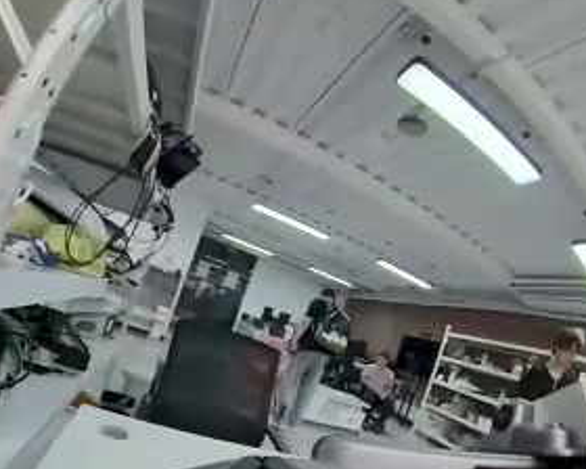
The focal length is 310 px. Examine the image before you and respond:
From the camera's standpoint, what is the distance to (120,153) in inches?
38.06

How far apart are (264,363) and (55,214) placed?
98.4 cm

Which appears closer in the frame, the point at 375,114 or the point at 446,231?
the point at 375,114

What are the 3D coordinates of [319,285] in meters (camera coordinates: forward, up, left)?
(4.654, -0.749, -0.395)

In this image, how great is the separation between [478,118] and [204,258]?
3.585 m

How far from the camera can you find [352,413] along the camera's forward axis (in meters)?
3.560

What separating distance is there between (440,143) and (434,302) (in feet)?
10.393

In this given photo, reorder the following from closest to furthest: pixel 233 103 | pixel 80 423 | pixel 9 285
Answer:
1. pixel 9 285
2. pixel 80 423
3. pixel 233 103

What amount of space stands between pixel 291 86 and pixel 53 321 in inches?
94.81

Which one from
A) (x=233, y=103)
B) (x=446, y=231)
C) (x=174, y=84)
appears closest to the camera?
(x=174, y=84)

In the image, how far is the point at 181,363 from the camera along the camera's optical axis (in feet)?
3.657

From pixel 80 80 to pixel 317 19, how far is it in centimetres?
176.4

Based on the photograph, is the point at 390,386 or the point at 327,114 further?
the point at 390,386

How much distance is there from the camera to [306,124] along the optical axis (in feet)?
9.990

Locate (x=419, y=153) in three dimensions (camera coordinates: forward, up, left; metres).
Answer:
(2.849, 0.745, -1.138)

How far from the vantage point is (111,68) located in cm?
52.5

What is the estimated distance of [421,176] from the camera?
315.7 cm

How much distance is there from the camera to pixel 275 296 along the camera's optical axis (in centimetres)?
440.0

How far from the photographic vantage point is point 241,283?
14.152 ft

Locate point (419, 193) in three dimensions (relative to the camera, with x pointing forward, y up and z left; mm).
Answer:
(3481, 473, -1389)

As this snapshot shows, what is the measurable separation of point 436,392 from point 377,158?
3.849 meters

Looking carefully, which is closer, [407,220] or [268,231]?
[407,220]

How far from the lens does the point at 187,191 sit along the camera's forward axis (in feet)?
14.659
